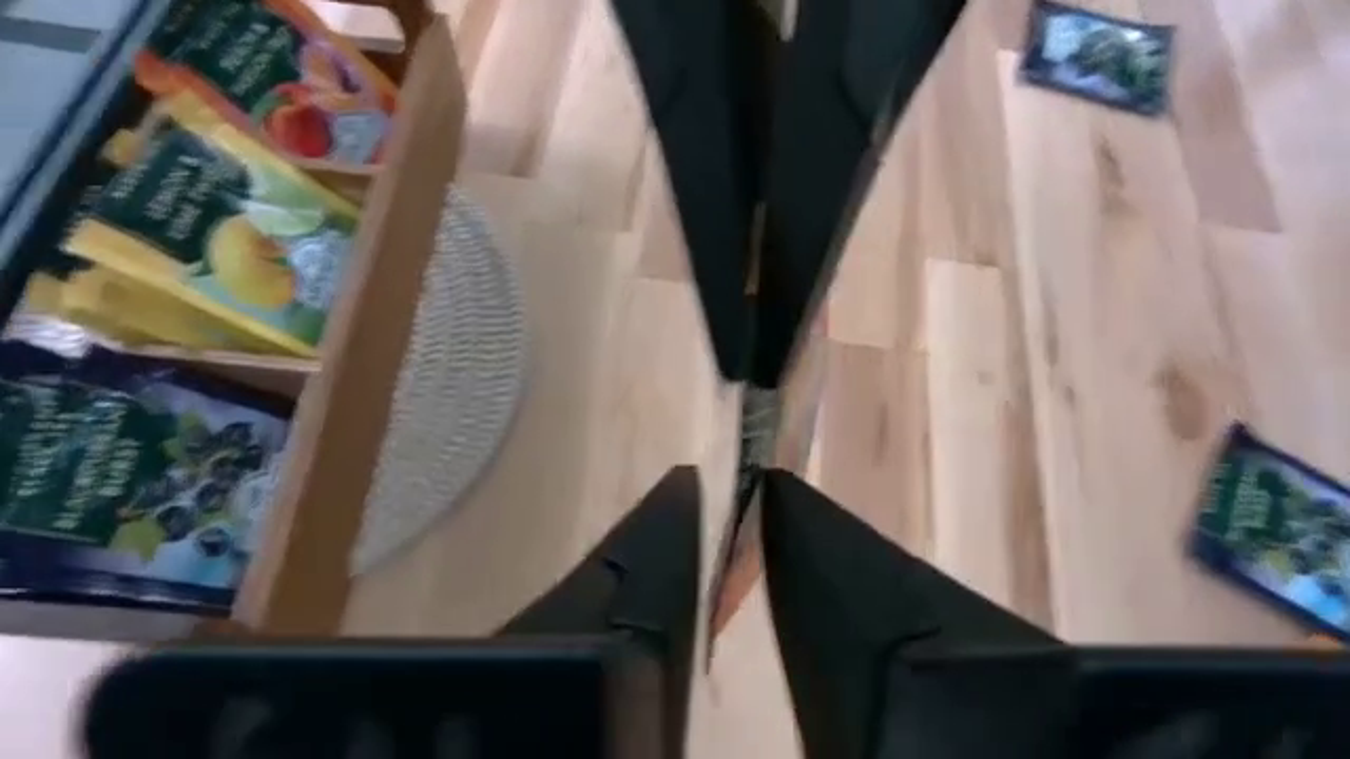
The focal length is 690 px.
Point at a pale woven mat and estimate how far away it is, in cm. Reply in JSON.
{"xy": [439, 376], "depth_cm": 26.4}
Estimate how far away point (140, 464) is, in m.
0.194
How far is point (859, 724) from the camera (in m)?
0.067
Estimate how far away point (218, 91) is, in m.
0.227
